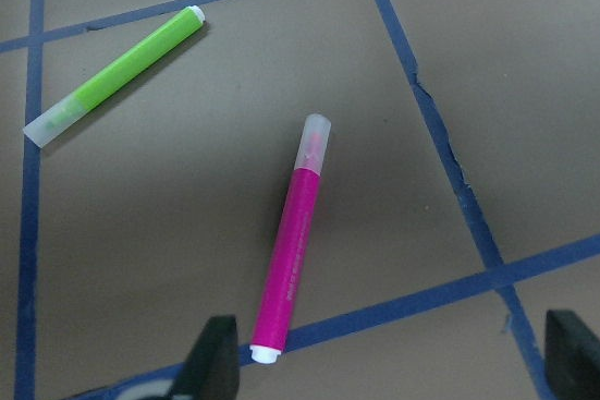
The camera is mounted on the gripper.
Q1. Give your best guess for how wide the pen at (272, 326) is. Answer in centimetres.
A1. 1.6 centimetres

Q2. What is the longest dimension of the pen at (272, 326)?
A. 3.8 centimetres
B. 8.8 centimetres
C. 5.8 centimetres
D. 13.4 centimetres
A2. D

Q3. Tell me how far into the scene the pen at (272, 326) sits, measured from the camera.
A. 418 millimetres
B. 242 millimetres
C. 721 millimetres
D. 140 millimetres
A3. B

